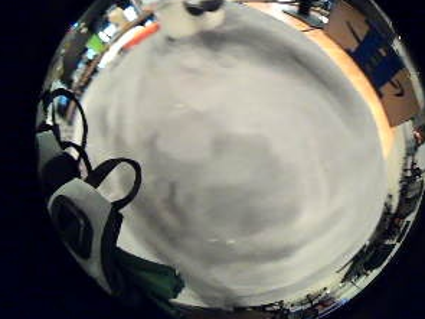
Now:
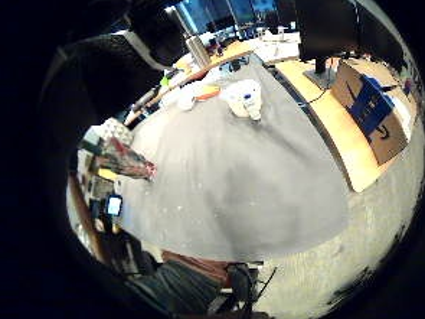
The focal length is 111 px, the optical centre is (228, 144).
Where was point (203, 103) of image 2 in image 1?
[132, 49]
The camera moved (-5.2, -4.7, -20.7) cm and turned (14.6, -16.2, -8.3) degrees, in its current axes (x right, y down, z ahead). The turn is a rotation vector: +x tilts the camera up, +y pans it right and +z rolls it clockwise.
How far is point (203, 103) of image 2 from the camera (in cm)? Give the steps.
Match in image 1: (132, 49)
Lens distortion: too large to triangulate
Depth ≈ 52.8 cm
